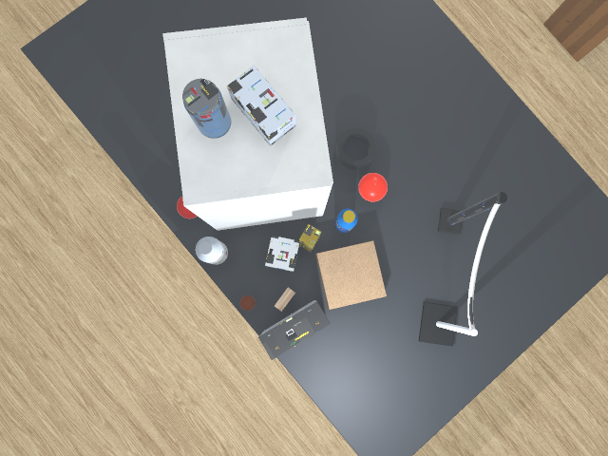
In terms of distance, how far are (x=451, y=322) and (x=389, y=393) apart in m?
0.25

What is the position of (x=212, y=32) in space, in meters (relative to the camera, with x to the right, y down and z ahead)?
(-0.183, -0.391, 1.081)

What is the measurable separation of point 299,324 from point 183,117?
0.52 metres

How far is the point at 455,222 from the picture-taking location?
1405 millimetres

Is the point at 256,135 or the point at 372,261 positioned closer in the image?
the point at 256,135

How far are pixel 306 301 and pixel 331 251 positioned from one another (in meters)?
0.16

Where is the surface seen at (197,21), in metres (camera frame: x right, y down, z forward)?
(-0.302, -0.585, 1.531)

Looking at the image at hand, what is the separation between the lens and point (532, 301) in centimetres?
144.5

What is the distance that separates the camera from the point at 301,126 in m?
1.06

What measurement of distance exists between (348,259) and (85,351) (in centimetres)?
137.1

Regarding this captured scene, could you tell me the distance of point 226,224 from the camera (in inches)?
54.13

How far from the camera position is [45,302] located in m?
2.25

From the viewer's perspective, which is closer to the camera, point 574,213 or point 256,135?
point 256,135

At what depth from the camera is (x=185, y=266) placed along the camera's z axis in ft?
7.44

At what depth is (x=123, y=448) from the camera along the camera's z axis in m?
2.18

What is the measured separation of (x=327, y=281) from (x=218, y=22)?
798 mm

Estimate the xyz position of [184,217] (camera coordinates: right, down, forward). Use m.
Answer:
(-0.313, -0.029, 1.425)

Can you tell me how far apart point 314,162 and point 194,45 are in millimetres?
338

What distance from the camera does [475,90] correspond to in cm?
151.4

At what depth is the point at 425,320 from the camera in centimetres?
142.3
